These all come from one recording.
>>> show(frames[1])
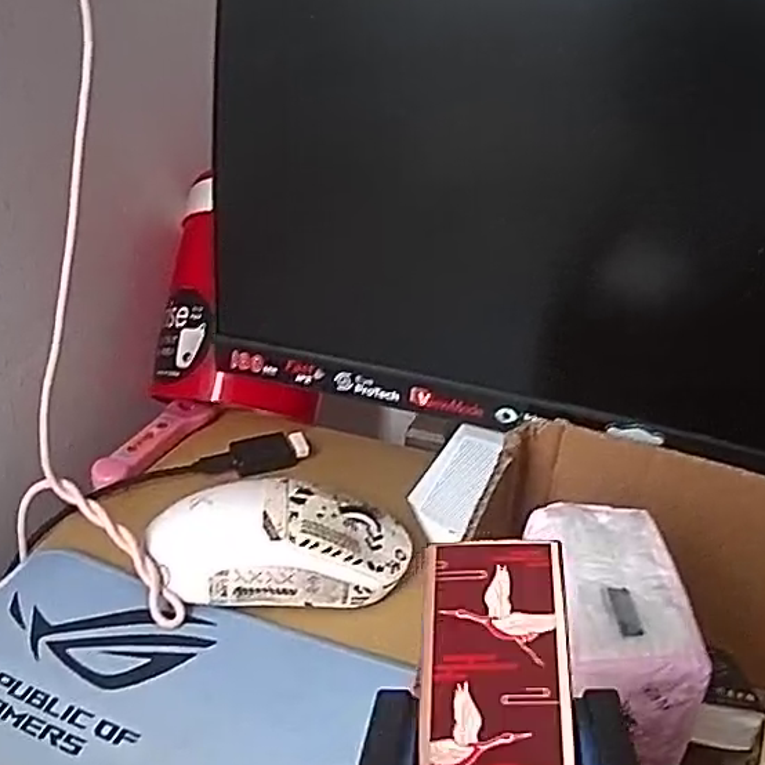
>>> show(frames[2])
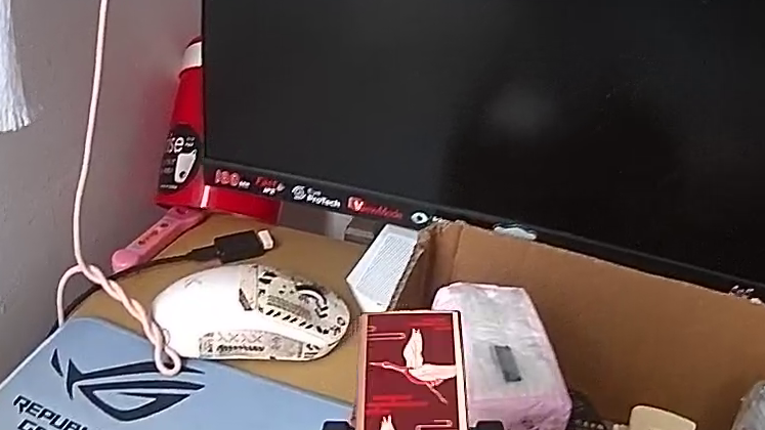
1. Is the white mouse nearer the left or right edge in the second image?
Left.
